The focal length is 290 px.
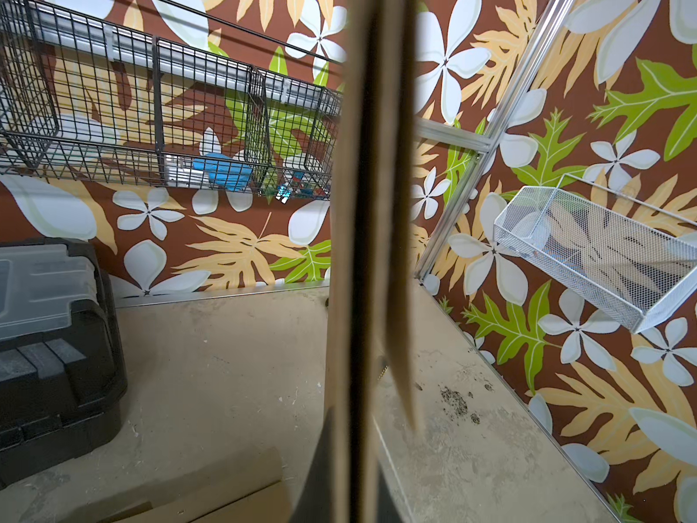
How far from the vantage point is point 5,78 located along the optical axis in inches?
12.91

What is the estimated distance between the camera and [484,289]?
0.774 m

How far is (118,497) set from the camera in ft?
1.097

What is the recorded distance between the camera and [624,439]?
0.540m

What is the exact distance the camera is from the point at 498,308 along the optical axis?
742mm

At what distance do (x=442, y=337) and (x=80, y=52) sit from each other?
2.539ft

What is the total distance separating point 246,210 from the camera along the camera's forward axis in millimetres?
562

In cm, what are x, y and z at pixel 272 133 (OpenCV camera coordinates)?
(-12.9, -20.5, 49.6)

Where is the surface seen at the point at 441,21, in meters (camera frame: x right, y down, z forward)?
(0.162, -0.393, 0.507)

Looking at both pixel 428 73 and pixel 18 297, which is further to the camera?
pixel 428 73

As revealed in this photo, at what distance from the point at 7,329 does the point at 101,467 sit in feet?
0.640

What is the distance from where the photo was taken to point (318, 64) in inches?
18.18

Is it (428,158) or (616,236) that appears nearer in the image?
(616,236)

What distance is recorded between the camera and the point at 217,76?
389mm

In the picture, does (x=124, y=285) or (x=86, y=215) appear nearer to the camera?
(x=86, y=215)

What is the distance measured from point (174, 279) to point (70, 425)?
32.1 cm

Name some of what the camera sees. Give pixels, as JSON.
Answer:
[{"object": "file bag", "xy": [367, 226]}]

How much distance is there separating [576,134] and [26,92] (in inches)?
34.13
